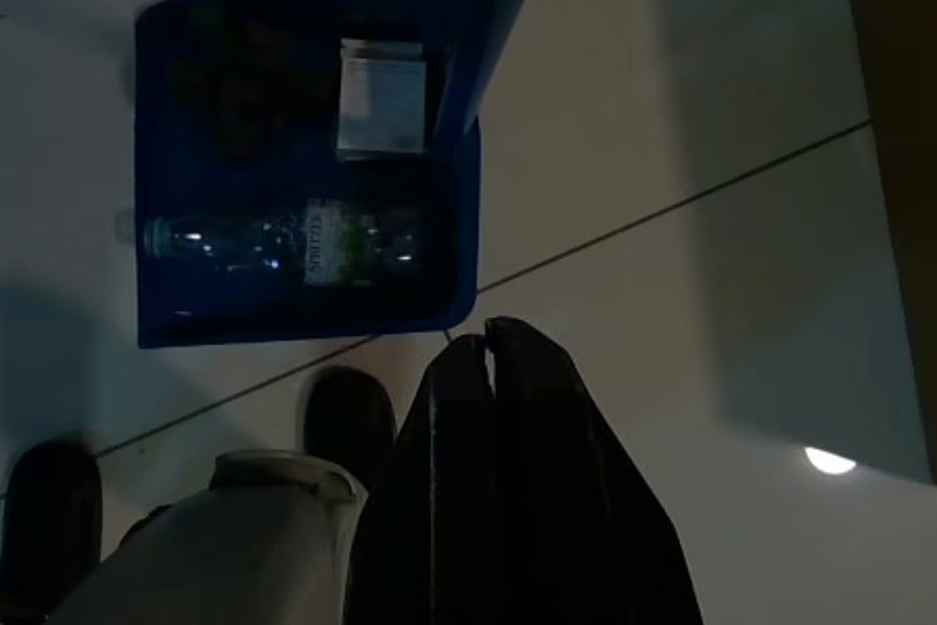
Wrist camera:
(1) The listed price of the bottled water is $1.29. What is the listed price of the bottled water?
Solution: $1.29
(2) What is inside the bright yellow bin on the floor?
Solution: The bin is blue, not yellow; it holds a bottle, a small whitish box and a dark clump.
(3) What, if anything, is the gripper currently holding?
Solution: Nothing
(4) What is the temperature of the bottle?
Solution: The temperature of the bottle cannot be determined from the photo.
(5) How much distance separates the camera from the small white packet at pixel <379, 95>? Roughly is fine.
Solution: About 26 inches.
